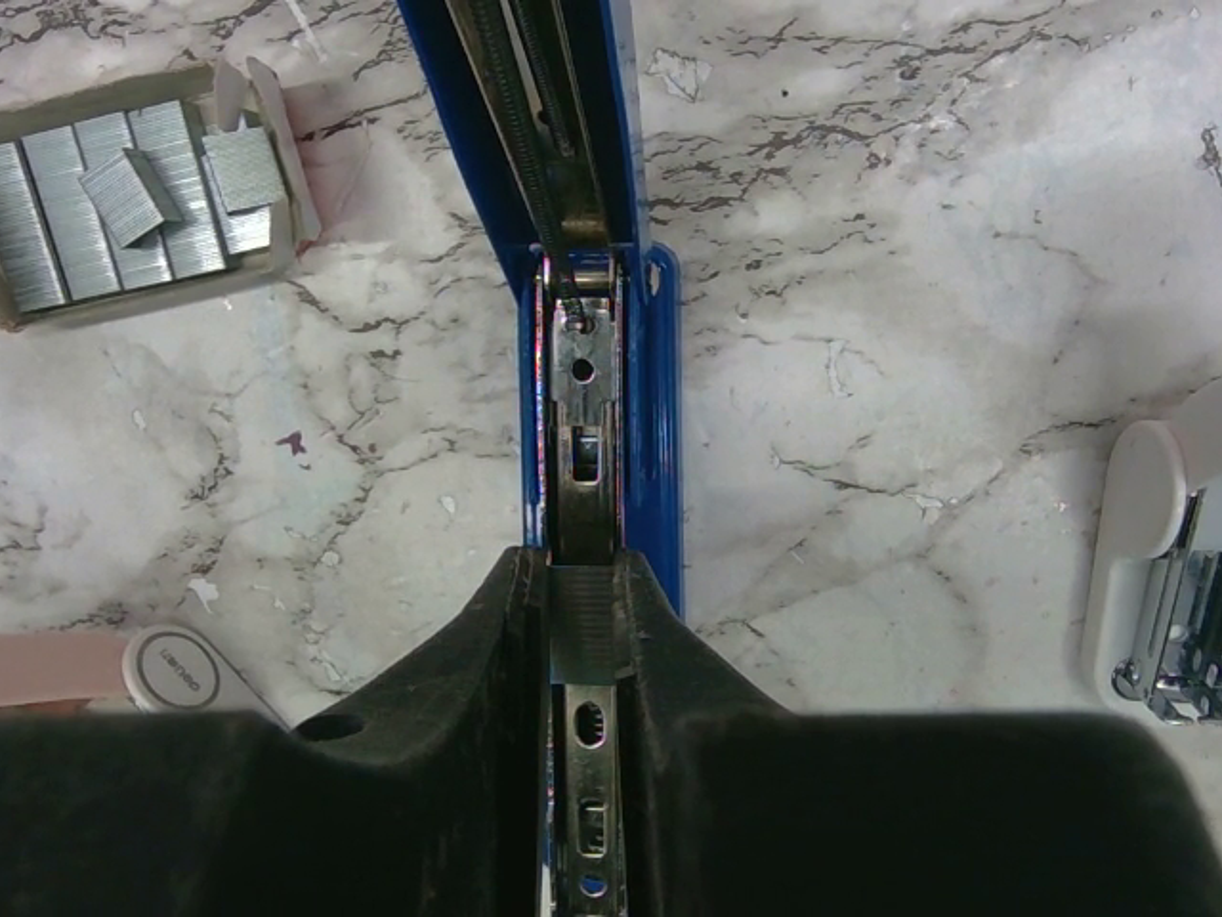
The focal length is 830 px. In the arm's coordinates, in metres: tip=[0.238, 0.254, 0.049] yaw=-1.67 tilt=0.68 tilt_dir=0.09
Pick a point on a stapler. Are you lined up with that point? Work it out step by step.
Stapler: pixel (585, 287)
Spot straight below the gripper: (586, 562)
Error right in the picture ≈ 0.000 m
Error up in the picture ≈ 0.049 m
Picture right, in the arm's axes = (cos(yaw), sin(yaw)) = (cos(-1.67), sin(-1.67)) = (-0.099, -0.995)
Picture up, in the arm's axes = (-sin(yaw), cos(yaw)) = (0.995, -0.099)
Move = error right × picture right + error up × picture up = 0.000 × (-0.099, -0.995) + 0.049 × (0.995, -0.099) = (0.049, -0.005) m
Goal = tip + move = (0.238, 0.254) + (0.049, -0.005) = (0.287, 0.249) m
Length of the move = √(0.049² + (-0.005)²) = 0.049 m
Lined up (within 0.02 m)? 0.049 ≥ 0.02, so no
